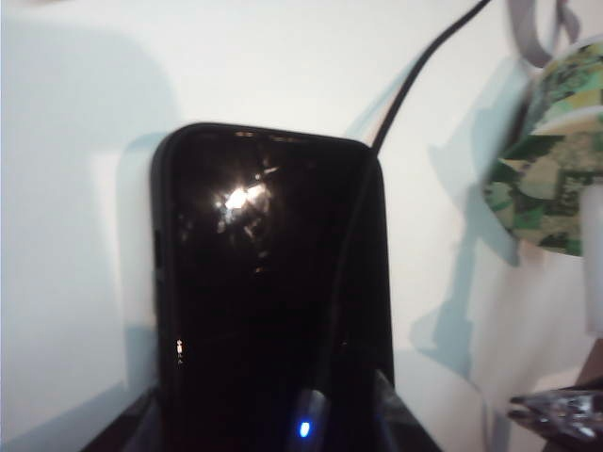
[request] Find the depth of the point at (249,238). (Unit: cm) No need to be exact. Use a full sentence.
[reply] The camera sees the point at (249,238) at a depth of 12 cm.
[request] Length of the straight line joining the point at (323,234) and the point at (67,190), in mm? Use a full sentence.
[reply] In the real scene, the point at (323,234) and the point at (67,190) are separated by 69 mm, point to point.
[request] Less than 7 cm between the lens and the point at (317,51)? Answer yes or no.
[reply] no
